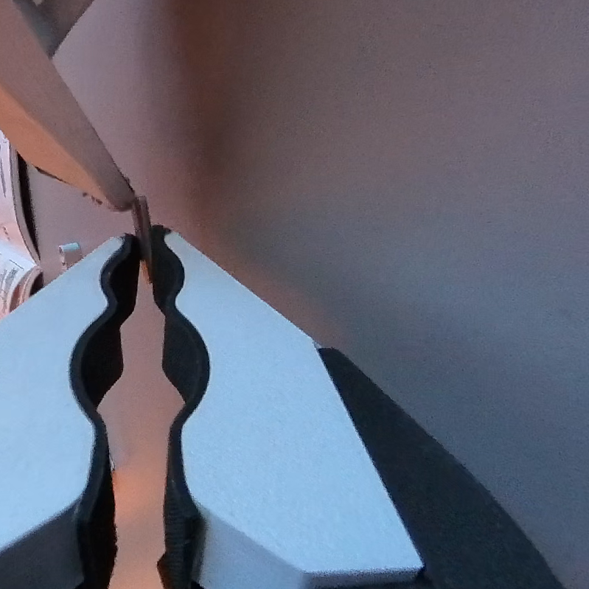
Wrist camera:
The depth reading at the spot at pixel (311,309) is 12.8 cm.
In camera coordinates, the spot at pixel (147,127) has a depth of 17.1 cm.
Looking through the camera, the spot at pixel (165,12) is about 15.1 cm away.
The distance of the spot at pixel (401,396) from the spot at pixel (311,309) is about 2.6 cm.
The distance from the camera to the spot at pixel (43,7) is 10.0 cm.
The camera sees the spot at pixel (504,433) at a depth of 9.9 cm.
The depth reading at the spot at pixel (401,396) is 11.4 cm.
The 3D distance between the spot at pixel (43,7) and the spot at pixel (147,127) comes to 7.1 cm.
